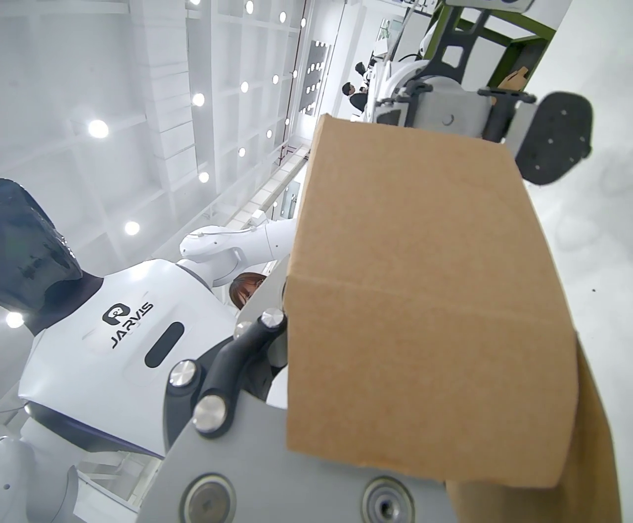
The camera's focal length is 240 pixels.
Input: What's the camera's distance to the spot at <256, 30> (feet)? Round it. Tell me briefly.
Output: Roughly 15 ft from the viewpoint.
Input: The spot at <439, 60> nearer to the lens than the spot at <68, 67>? Answer yes or no.
Output: yes
Input: Give the depth of the spot at <166, 72> relative to the camera. I need it in feet. Round it. Tell me briefly.
Output: Somewhere near 12 ft.
Input: Which one is farther, camera-wise: the spot at <235, 84> or the spot at <345, 177>? Tell me briefly.
Output: The spot at <235, 84> sits farther back.
Input: Not the pixel distance, the real one: how far is the spot at <166, 72> from the spot at <256, 30> (feet)? Round it. Tell me briefly.
Output: 8 ft
